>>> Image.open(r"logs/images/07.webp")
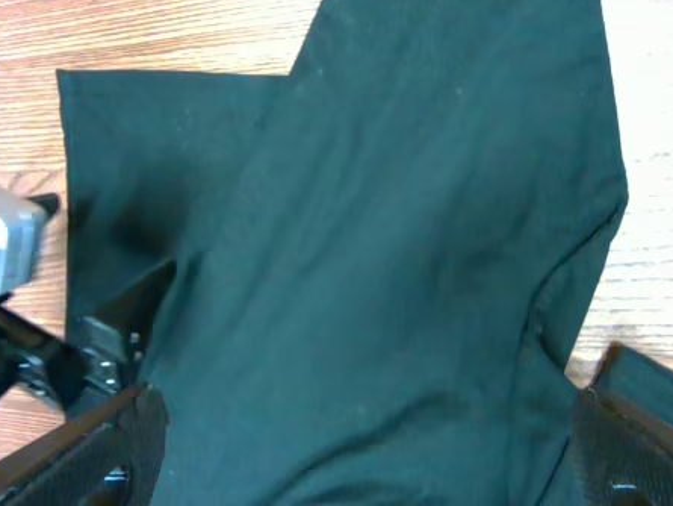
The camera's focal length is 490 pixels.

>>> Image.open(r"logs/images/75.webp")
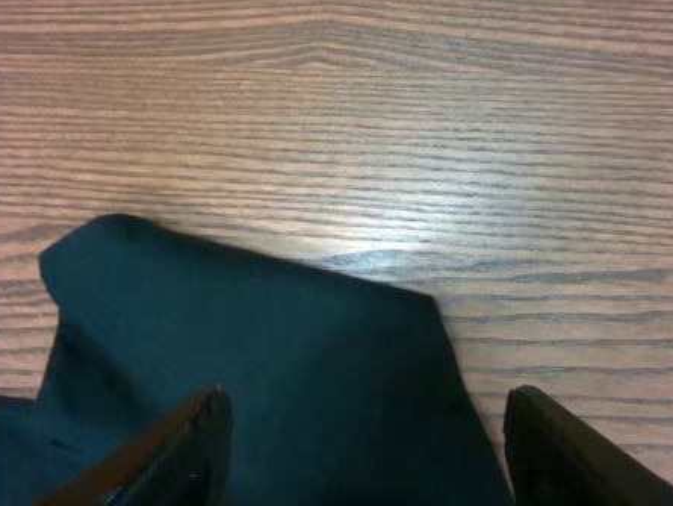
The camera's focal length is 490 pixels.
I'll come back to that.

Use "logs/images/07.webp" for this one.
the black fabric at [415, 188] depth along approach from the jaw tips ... 222 mm.
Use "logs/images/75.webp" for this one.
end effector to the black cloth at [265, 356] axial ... 92 mm.
